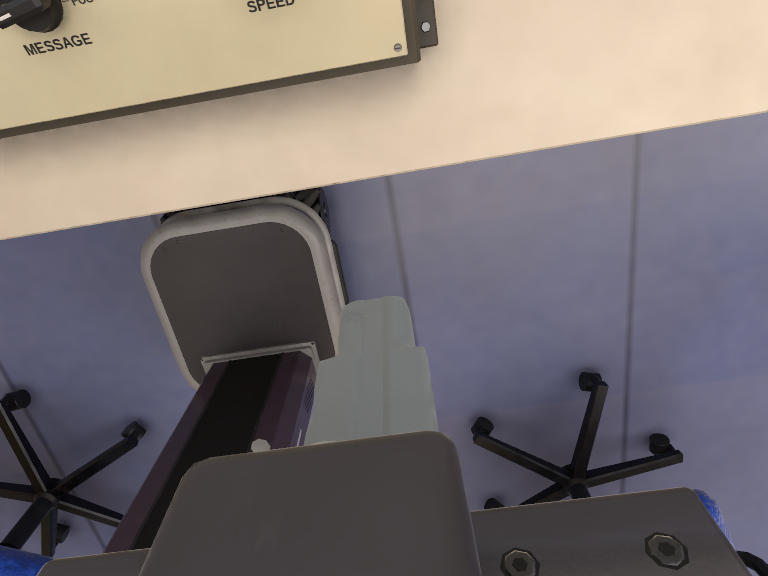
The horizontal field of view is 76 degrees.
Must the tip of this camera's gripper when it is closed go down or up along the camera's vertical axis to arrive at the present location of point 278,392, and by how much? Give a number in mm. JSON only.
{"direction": "down", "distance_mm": 189}

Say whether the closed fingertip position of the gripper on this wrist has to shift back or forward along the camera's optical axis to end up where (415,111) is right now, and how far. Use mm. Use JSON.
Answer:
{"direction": "forward", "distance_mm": 273}

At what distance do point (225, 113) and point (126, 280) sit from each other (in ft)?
3.44

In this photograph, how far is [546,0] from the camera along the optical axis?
396mm

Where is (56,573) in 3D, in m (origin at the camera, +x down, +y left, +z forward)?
(0.041, 0.048, 0.071)

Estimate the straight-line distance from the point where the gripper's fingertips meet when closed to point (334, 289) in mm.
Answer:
922

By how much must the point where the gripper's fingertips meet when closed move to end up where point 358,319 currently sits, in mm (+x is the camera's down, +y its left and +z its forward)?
(-6, 6, -18)

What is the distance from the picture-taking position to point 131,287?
4.341 ft

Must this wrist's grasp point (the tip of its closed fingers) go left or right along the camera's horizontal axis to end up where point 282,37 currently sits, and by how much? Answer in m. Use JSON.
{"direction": "left", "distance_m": 0.074}

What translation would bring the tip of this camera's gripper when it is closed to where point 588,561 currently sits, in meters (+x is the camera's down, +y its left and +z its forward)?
(0.018, -0.026, -0.097)

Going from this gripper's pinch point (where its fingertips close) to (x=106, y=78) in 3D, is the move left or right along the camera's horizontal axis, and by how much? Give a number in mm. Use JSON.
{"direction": "left", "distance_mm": 211}

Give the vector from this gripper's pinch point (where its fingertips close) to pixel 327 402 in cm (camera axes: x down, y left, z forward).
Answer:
(1.1, 1.2, -4.7)

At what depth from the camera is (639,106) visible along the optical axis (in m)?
0.43

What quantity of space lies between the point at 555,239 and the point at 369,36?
1011 mm

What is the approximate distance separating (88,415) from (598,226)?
5.144ft

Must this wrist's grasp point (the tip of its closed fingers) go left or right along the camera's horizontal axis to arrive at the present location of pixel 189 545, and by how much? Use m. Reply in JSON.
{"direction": "left", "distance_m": 0.017}

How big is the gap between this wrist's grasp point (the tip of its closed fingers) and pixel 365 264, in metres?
1.14

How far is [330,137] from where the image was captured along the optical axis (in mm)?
440

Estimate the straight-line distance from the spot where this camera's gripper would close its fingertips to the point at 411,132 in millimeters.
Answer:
321

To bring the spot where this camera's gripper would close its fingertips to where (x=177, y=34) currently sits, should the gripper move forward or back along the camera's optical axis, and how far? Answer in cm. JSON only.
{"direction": "forward", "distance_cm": 19.8}
